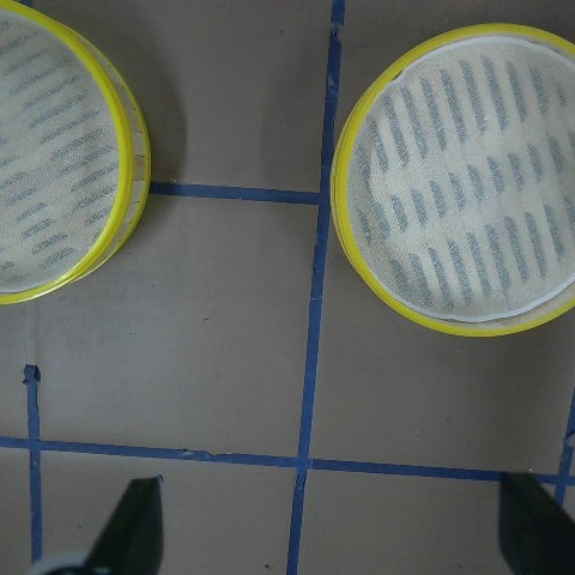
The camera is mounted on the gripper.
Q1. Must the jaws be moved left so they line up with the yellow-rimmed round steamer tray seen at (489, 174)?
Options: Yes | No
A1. No

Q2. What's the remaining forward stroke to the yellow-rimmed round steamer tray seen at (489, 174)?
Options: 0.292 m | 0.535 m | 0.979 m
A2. 0.292 m

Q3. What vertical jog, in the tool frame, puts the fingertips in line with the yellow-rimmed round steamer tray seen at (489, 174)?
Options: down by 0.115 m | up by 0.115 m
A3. up by 0.115 m

